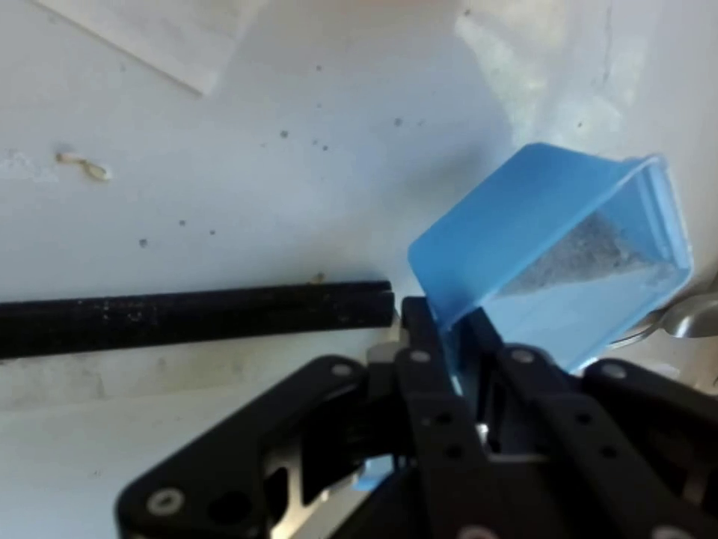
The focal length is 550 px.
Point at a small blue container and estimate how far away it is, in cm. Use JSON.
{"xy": [526, 209], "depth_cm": 15.5}
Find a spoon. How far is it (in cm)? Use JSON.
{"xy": [716, 315], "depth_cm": 28.3}
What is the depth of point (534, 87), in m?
0.183
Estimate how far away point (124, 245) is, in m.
0.173
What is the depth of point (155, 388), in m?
0.205
